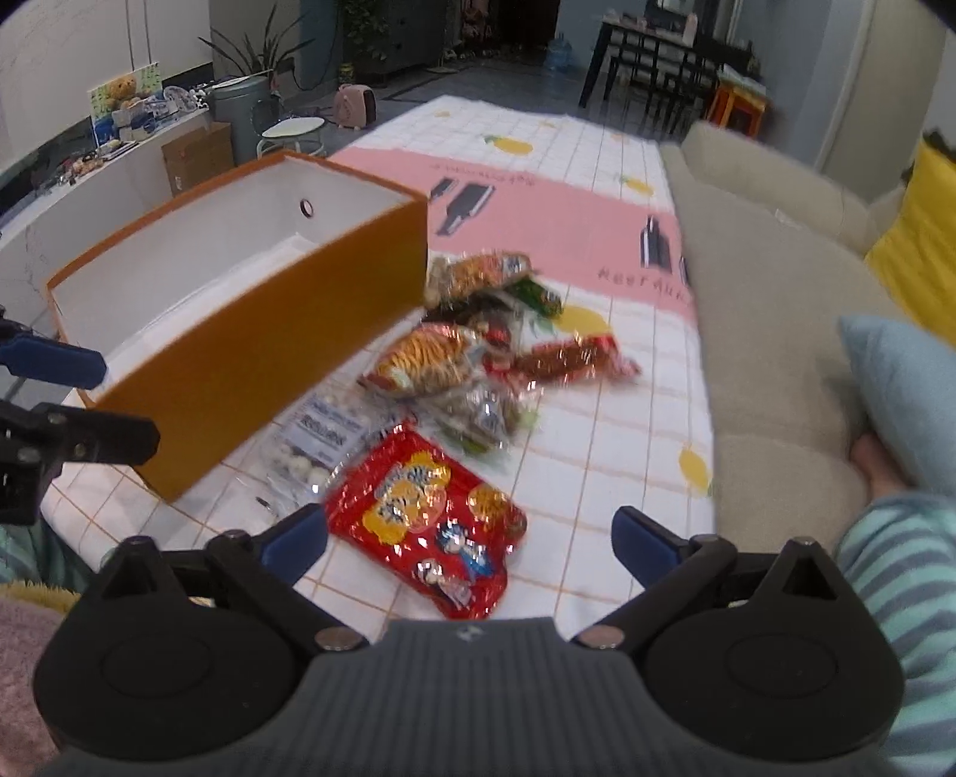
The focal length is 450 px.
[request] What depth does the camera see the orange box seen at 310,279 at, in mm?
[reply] 305 millimeters.
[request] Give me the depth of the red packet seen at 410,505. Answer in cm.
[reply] 26.9 centimeters.
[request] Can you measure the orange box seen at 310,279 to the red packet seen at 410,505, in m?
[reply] 0.176 meters.
